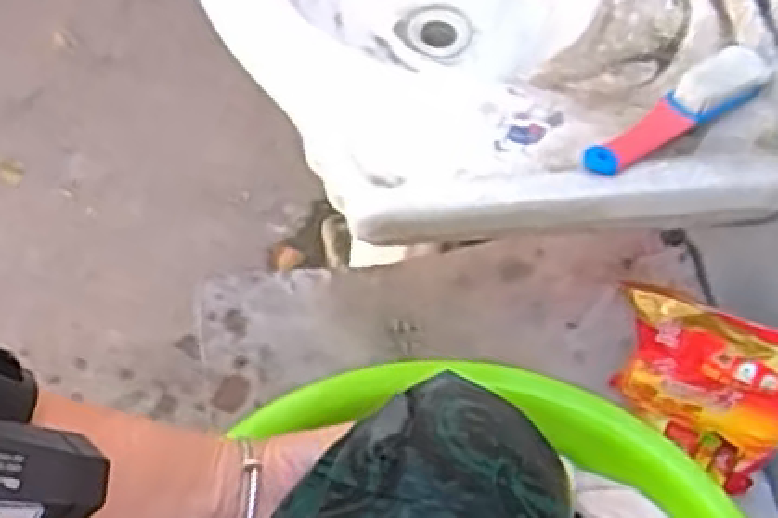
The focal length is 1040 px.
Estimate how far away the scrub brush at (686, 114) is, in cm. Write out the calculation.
Edge pixels: (582, 167), (763, 58)
Real size parallel to the image plane ≈ 14.5 cm
Size in pixels = sqrt((763 - 582)^2 + (167 - 58)^2) = 211 px
Depth = focal length * real size / size in pixels = 1040 * 14.5 / 211 = 71.5 cm
